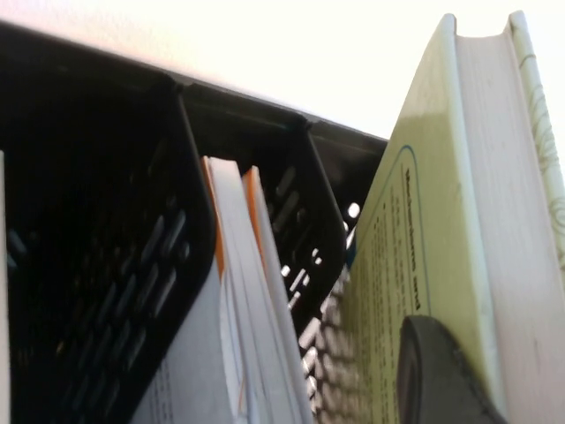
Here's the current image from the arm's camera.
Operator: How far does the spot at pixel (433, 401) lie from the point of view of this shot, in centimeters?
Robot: About 7.6 cm
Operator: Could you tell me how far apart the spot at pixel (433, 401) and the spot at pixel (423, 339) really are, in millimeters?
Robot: About 21 mm
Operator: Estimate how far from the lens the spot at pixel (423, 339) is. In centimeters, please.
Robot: About 9.7 cm
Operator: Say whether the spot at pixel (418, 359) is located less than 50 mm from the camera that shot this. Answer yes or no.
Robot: No
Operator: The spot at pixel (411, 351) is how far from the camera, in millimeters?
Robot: About 96 mm
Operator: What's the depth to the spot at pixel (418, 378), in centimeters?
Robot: About 8.4 cm
